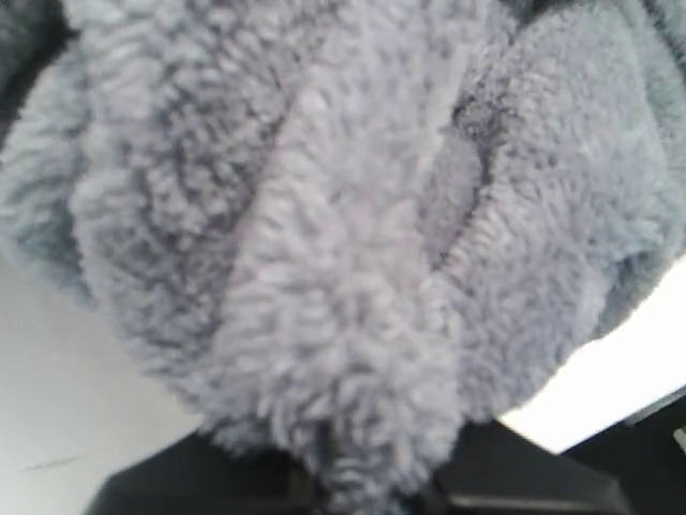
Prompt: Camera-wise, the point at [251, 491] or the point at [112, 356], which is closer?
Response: the point at [251, 491]

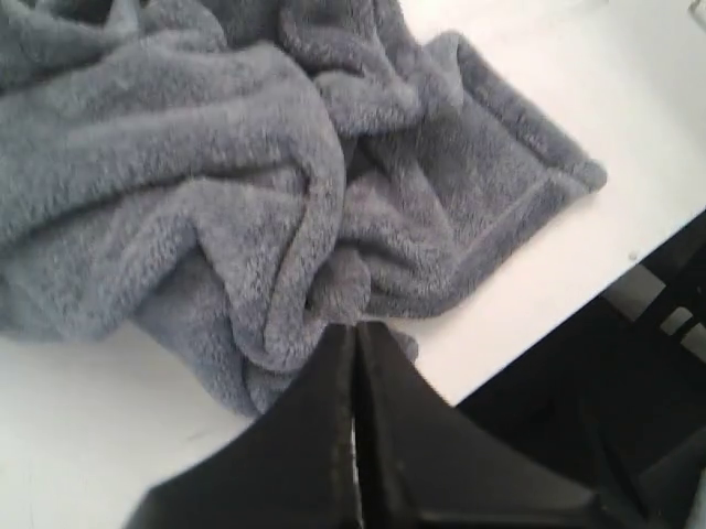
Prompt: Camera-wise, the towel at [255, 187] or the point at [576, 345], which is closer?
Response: the towel at [255, 187]

